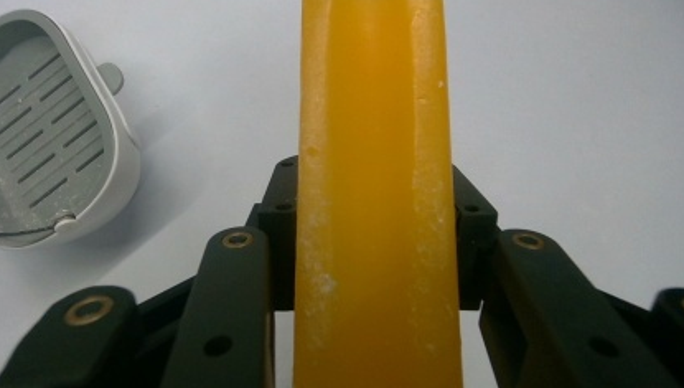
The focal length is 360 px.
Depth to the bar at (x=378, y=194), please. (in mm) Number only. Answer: 73
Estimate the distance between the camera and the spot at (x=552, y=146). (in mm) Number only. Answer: 244
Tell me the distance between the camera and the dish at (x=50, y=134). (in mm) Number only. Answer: 188
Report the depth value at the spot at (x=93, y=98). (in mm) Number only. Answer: 175
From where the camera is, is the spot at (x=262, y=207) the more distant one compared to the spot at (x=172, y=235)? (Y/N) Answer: N.
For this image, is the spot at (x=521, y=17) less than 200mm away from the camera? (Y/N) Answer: N.
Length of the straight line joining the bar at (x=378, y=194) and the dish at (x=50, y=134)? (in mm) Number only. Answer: 201
